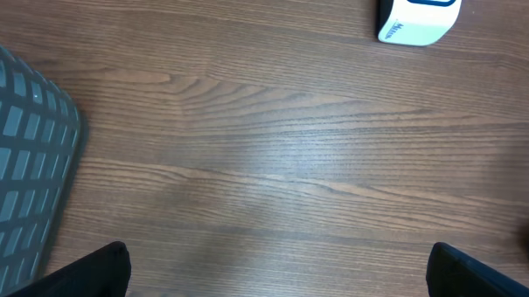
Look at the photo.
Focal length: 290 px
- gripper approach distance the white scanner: 33.6 cm
